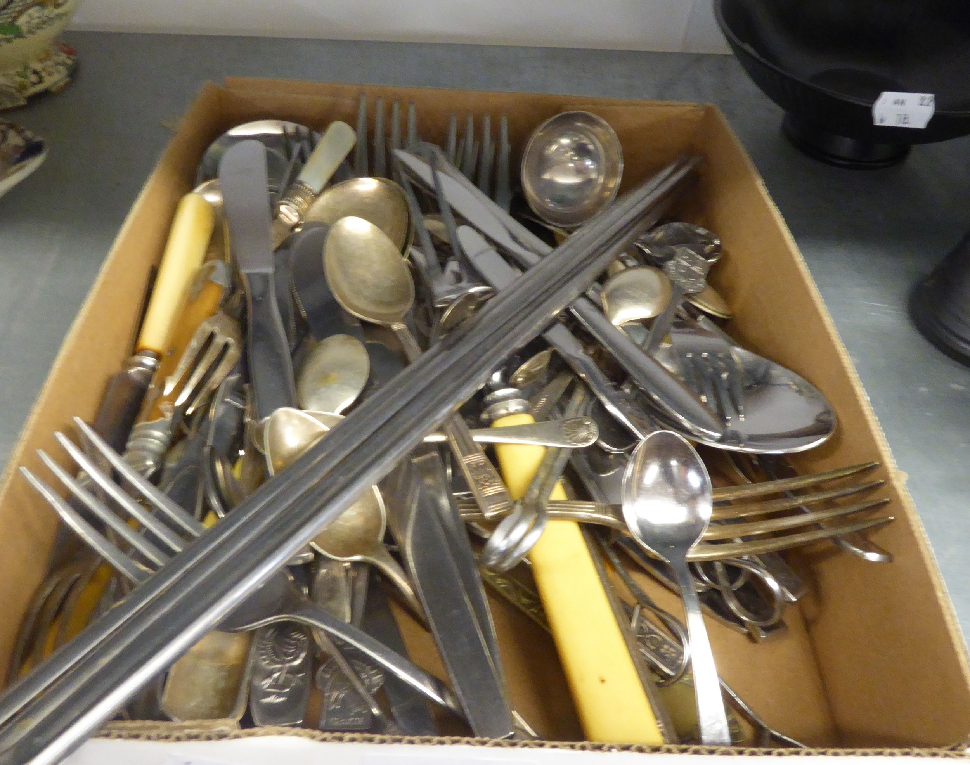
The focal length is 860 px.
Query: distance from camera to the silver plated fork near 183,533? Reply in plain English.
Result: It's 11.7in away.
Query: distance from camera to the stainless steel knife near 581,307? Reply in plain English.
Result: It's 15.2in away.
Query: Actual length of the silver plated fork near 183,533, please. Reply in plain English.
Result: I'd say 6.7in.
Query: Measure the width of the silver plated fork near 183,533 from the image. Reply in plain English.
Result: 1.2in
